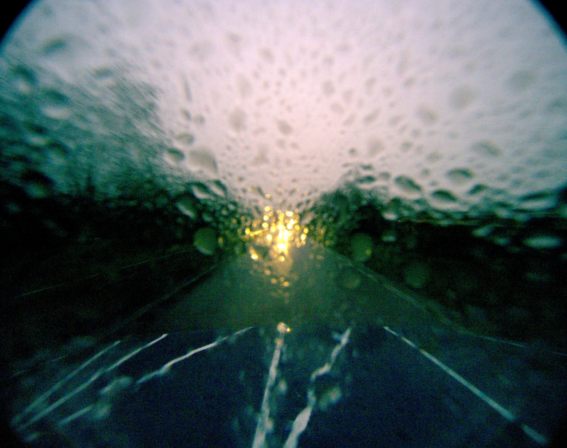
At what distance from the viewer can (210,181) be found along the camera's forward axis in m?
35.8

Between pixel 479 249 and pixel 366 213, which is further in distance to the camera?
pixel 366 213

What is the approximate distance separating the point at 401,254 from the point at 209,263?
364 inches

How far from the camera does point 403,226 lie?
16.0 m

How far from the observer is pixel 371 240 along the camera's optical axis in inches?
650

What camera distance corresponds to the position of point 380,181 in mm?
16621

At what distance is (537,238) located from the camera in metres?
7.17

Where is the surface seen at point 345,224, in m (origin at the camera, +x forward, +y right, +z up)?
(25.11, 7.63, 0.21)

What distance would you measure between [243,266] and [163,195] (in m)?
28.5

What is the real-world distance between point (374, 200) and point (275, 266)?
12481 mm

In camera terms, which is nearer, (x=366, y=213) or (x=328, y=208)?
(x=366, y=213)

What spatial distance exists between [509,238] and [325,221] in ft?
115

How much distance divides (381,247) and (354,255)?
4.90 m

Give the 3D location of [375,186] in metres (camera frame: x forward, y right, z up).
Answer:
(17.23, 7.90, 3.42)

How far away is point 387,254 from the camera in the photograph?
9.99 m

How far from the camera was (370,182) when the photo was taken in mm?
18337

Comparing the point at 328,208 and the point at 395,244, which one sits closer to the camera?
the point at 395,244

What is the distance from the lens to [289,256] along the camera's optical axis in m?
9.76

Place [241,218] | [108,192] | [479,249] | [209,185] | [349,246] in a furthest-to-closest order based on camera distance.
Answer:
[241,218] → [209,185] → [108,192] → [349,246] → [479,249]

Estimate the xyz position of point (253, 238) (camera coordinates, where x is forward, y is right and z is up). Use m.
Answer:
(22.47, -3.49, -1.34)

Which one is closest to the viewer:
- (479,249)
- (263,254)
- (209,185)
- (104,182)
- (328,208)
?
(479,249)

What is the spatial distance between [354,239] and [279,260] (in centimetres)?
1183

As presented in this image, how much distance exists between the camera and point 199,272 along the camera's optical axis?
7376 millimetres
